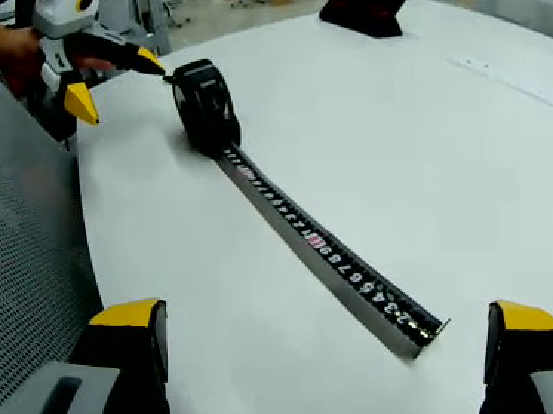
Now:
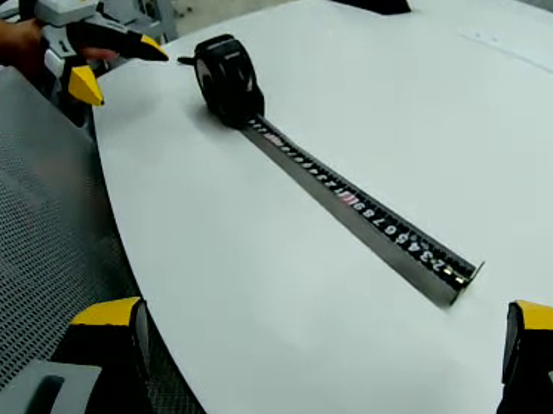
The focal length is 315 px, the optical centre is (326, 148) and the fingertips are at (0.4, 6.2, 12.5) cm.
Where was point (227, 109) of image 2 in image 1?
[202, 137]
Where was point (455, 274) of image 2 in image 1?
[419, 329]
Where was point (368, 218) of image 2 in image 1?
[333, 264]
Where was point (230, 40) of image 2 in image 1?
[208, 67]
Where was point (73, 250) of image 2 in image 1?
[47, 271]
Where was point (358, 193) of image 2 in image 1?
[325, 236]
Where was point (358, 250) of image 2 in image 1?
[321, 295]
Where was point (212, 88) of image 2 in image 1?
[187, 115]
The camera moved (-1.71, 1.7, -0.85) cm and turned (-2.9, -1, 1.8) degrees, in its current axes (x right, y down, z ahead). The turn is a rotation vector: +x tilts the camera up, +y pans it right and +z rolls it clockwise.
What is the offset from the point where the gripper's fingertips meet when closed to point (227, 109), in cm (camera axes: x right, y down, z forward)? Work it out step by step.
In image 1: (202, 137)
Lens distortion: too large to triangulate
Estimated depth ≈ 29.6 cm
Right of the camera ≈ -9.7 cm
Down from the camera ≈ -3.9 cm
From the fingertips = (right, down, depth) - fingertips = (-9.7, -3.9, 29.6) - (0.4, 6.2, 12.5) = (-10.1, -10.1, 17.1) cm
Between the fingers? no
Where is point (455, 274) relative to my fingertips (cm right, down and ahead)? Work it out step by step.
In image 1: (419, 329)
Lens distortion: too large to triangulate
Estimated depth ≈ 16.0 cm
Right of the camera ≈ 7.4 cm
Down from the camera ≈ 7.2 cm
From the fingertips = (right, down, depth) - fingertips = (7.4, 7.2, 16.0) - (0.4, 6.2, 12.5) = (7.0, 1.0, 3.5) cm
Between the fingers? no
